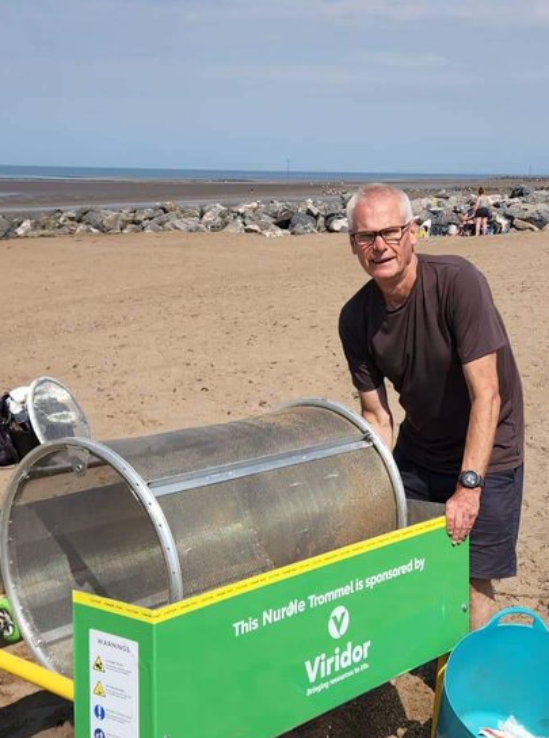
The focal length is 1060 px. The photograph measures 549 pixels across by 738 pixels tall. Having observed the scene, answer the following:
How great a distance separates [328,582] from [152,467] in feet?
2.01

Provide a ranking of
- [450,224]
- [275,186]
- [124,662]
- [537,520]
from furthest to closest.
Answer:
[275,186] > [450,224] > [537,520] > [124,662]

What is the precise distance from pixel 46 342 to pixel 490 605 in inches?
311

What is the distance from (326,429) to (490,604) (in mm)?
1078

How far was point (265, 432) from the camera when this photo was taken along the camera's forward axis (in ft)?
11.7

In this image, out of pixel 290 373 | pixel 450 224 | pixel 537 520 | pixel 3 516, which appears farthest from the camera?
pixel 450 224

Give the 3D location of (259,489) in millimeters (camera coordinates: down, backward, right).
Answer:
(374, -3290, -45)

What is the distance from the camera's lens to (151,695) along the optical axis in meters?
2.58

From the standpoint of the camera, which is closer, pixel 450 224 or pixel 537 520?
pixel 537 520

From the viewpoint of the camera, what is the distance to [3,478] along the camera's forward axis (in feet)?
23.1

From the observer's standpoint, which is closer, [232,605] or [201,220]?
[232,605]

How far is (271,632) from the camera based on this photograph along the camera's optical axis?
288cm

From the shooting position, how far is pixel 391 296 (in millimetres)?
3759

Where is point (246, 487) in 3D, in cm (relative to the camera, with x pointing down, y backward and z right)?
(36, -325, -9)

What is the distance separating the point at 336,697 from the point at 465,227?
72.5ft

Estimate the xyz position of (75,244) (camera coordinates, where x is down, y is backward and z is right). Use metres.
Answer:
(-2.57, -23.04, -4.16)

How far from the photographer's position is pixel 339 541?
3.49 metres

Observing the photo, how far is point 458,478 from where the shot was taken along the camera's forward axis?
367 centimetres

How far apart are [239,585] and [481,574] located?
5.00 feet

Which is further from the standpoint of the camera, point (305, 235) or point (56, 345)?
point (305, 235)

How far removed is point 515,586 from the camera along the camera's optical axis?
536 centimetres

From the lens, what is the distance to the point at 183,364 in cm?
1022

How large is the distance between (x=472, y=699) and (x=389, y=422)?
109cm
